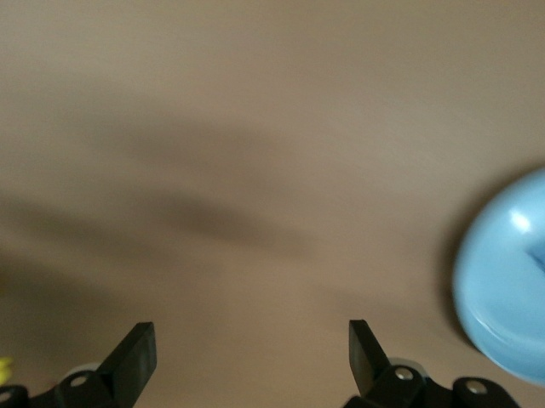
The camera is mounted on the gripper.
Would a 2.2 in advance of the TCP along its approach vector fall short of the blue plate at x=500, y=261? Yes.
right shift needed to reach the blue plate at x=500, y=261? Yes.
